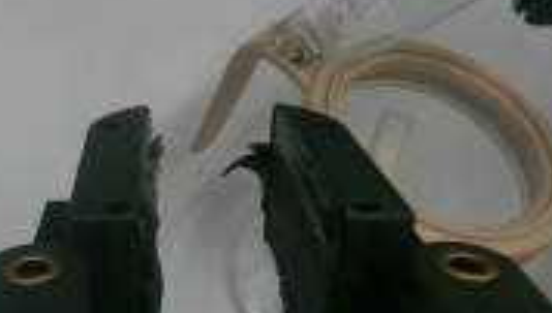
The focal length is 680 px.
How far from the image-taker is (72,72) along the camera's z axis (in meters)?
0.298

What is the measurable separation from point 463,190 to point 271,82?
0.102 metres

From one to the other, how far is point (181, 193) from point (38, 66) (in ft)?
0.295

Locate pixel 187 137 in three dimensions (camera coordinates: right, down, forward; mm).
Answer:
(-40, -8, 296)

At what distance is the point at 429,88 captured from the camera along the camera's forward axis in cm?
23.4

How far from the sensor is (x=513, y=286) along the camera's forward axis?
7.4cm

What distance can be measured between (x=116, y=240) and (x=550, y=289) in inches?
10.74

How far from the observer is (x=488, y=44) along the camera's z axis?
1.372 feet

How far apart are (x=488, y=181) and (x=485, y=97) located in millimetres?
101

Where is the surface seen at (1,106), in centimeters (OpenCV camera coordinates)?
(-11.7, -2.1, 27.3)

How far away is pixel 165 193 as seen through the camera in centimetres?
27.4

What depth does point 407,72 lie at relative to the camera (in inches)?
9.00

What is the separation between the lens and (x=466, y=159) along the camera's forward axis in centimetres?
32.5

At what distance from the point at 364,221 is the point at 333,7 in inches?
5.39

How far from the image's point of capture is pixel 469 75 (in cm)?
22.8

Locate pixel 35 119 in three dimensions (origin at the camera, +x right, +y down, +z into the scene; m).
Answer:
(-0.102, -0.016, 0.275)

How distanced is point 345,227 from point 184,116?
23.3 centimetres

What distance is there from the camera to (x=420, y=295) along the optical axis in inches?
2.83
